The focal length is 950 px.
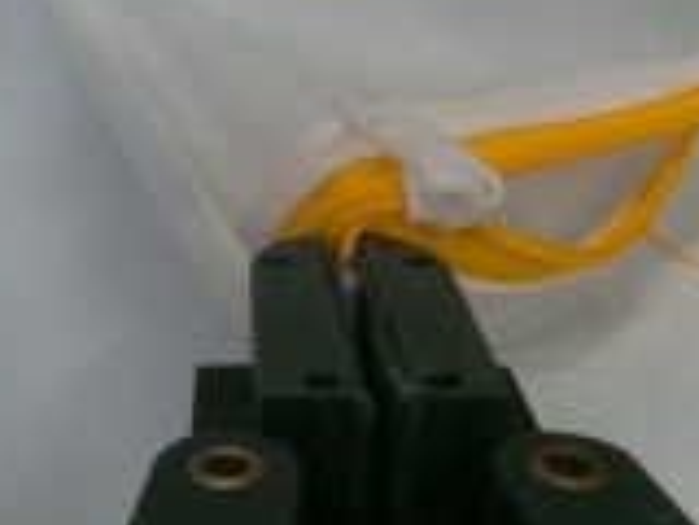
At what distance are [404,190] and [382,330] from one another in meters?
0.024

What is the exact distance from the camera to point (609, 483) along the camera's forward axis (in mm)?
71

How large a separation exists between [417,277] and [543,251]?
0.033 metres

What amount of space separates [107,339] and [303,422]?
67 millimetres

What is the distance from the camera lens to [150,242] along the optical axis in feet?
0.483

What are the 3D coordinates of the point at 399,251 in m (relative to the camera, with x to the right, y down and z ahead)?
(0.005, -0.001, 0.100)

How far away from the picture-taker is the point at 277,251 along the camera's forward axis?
10.1 centimetres

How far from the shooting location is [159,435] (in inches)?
5.03

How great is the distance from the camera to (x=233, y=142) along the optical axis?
0.390 ft

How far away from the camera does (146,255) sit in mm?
146

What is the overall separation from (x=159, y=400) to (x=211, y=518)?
6.8cm

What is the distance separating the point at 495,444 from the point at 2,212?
103 mm

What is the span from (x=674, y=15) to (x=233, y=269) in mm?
108

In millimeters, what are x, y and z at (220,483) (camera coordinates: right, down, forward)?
(-10, 16, 68)

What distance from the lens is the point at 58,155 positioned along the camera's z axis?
0.158 metres

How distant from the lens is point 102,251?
0.146 metres

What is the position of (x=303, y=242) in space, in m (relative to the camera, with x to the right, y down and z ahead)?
(-0.005, -0.002, 0.102)

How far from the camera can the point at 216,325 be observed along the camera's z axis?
13.8cm
